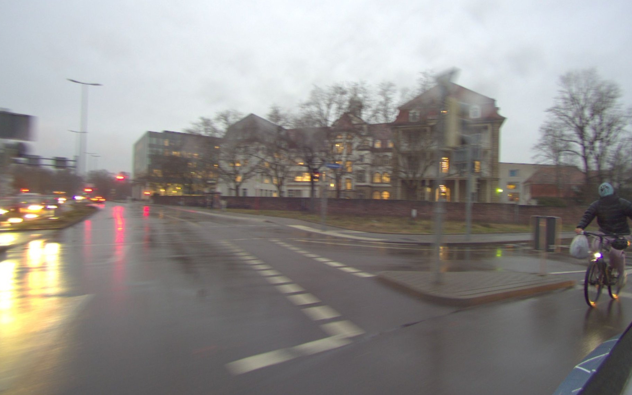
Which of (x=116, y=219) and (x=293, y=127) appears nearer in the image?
(x=116, y=219)

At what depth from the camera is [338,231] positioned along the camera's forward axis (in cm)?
1778

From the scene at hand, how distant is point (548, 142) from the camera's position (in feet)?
217

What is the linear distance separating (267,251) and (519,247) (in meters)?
11.1

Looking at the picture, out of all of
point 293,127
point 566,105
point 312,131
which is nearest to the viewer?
point 293,127

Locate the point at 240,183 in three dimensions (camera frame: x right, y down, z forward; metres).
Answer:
(-14.57, -2.62, 66.00)

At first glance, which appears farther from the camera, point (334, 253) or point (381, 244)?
point (381, 244)

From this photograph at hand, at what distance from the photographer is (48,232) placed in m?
14.2

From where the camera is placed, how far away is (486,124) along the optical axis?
5389cm

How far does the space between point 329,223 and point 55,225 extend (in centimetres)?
1434

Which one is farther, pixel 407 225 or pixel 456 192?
pixel 456 192

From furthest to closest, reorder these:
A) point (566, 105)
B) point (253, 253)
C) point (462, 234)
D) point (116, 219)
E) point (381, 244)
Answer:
point (566, 105), point (116, 219), point (462, 234), point (381, 244), point (253, 253)

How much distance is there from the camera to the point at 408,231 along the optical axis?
18.6 m

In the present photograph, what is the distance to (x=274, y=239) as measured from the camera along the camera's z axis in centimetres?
1282

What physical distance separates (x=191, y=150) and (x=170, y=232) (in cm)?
5596

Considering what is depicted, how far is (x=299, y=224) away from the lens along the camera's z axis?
20.1 m

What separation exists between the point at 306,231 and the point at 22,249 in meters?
10.8

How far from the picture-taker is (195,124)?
6953 centimetres

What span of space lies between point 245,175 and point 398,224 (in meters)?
51.6

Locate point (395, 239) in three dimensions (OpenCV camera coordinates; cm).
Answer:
(366, 184, 1578)

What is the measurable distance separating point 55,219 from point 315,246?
16340mm

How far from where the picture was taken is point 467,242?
626 inches

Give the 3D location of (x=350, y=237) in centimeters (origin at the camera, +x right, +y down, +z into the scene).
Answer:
(155, 174, 1547)
